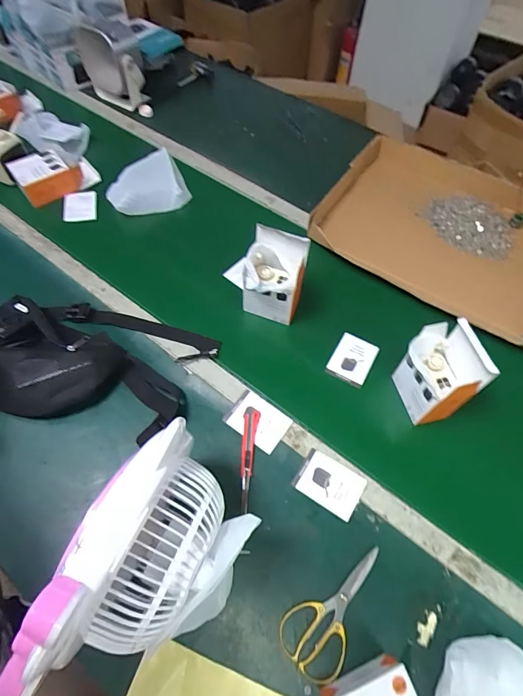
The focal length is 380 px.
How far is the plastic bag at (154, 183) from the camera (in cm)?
91.7
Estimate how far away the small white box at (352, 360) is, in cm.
72.7
